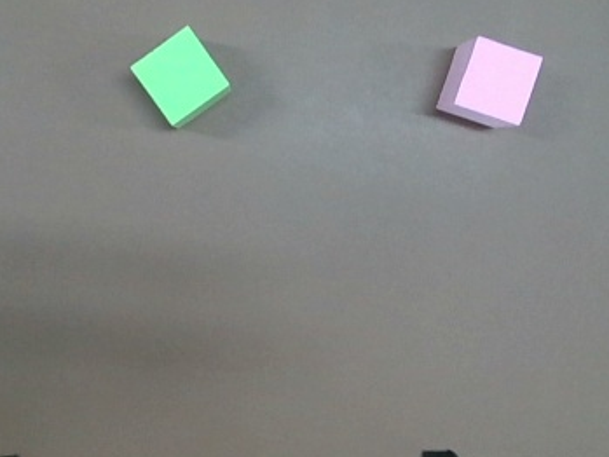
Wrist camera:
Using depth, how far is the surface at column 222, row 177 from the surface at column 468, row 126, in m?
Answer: 0.23 metres
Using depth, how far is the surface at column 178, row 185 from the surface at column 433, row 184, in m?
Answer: 0.24 metres
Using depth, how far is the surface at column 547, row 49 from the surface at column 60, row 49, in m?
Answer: 0.45 metres
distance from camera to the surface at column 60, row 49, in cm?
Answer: 61 centimetres
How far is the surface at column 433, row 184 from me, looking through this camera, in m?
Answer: 0.64 metres
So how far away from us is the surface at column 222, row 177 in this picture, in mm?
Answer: 627 millimetres
